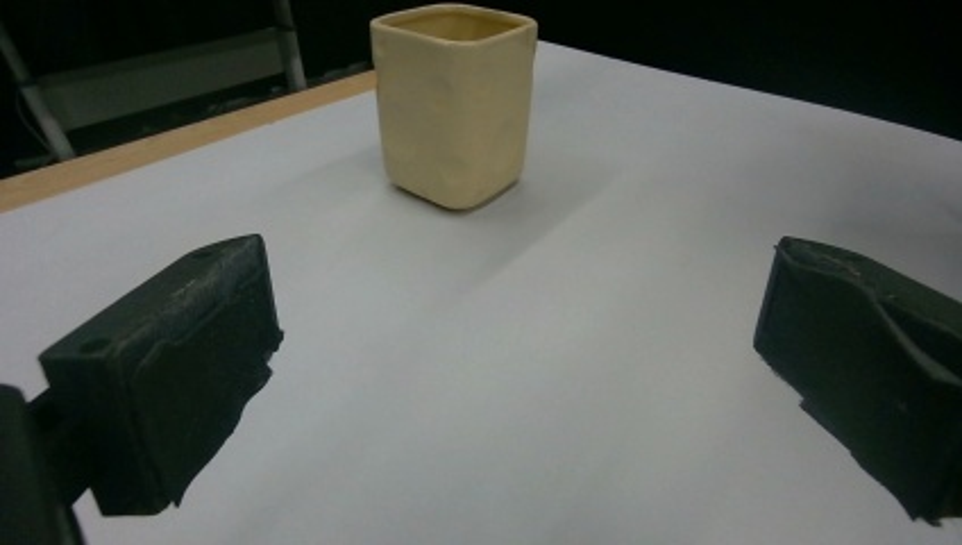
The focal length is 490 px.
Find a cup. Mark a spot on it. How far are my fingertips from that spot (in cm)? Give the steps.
Where the fingertips would meet: at (525, 281), depth ≈ 11.2 cm
Cup: at (452, 51), depth ≈ 26.5 cm
Forward = object depth - fingertip depth = 26.5 - 11.2 = 15.3 cm
Right of the fingertips ≈ -2.5 cm
Down from the fingertips ≈ -12.2 cm
Distance = √(forward² + right² + down²) = √(15.3² + (-2.5)² + (-12.2)²) = 19.7 cm
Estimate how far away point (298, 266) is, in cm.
28.7
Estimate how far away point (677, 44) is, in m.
0.663
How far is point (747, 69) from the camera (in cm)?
62.0
